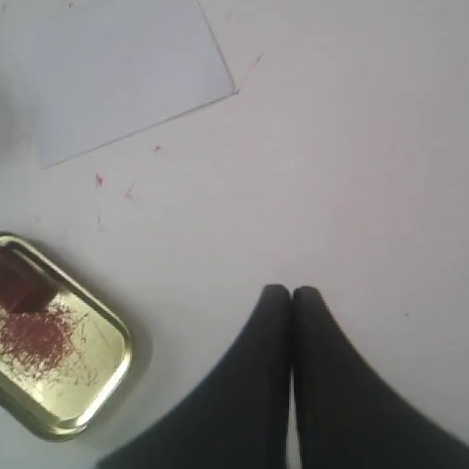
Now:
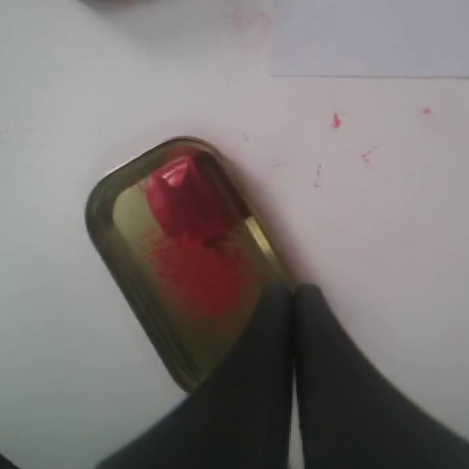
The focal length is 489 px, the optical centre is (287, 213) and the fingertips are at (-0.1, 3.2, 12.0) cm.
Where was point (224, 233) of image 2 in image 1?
[43, 296]
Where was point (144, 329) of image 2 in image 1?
[3, 406]
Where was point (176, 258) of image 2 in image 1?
[11, 334]
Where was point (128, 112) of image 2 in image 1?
out of view
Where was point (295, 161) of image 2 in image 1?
[79, 220]
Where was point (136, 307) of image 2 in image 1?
out of view
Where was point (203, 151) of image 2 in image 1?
[8, 241]
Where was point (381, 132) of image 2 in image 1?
[133, 174]
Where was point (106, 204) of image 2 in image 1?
out of view
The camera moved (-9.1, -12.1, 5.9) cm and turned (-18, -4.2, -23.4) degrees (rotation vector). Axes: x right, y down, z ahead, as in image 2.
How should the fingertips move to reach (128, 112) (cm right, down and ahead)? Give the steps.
Match in image 1: out of view, so can't triangulate
Depth ≈ 27.1 cm
Right of the camera = (x - centre x) × depth / focal length = (128 - 287) × 27.1 / 489 = -8.8 cm
Down from the camera = (y - centre y) × depth / focal length = (112 - 213) × 27.1 / 489 = -5.6 cm
Offset = (right, down, depth) - fingertips = (-8.8, -5.6, 27.1) - (-0.1, 3.2, 12.0) = (-8.7, -8.8, 15.1) cm
Between the fingers? no
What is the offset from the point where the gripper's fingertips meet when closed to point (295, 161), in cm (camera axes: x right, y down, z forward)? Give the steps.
Match in image 1: (79, 220)
Lens distortion: small
Without the rotation = (79, 220) rotated by (18, 4.2, 23.4) degrees = (153, -14)
Parallax in y = -14 - 161 = -175 px
Pixels from centre = -14 - 213 = -227 px
Depth = (focal length × move down - pixels from centre × move ahead) / parallax = (489 × (-12.1) - (-227) × 5.9) / (-175) = (-5916.9 - (-1339.3)) / (-175) = -4577.6 / (-175) = 26.2 cm
Right of the camera = (x - centre x) × depth / focal length = (295 - 287) × 26.2 / 489 = 0.4 cm
Down from the camera = (y - centre y) × depth / focal length = (161 - 213) × 26.2 / 489 = -2.8 cm
Offset = (right, down, depth) - fingertips = (0.4, -2.8, 26.2) - (-0.1, 3.2, 12.0) = (0.5, -6.0, 14.2) cm
Between the fingers? no
